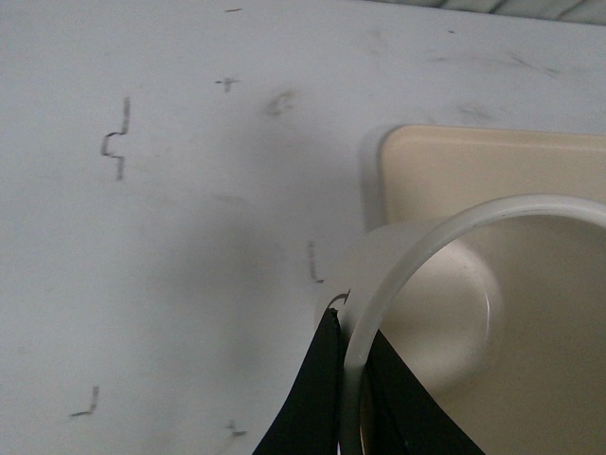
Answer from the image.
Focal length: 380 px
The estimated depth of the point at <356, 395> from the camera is 7.8 centimeters.
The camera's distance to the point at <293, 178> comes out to 28.9 centimeters.
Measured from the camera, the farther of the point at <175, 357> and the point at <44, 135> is the point at <44, 135>.
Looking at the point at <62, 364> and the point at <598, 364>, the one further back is the point at <62, 364>.
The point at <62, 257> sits 24.6 centimeters from the camera.
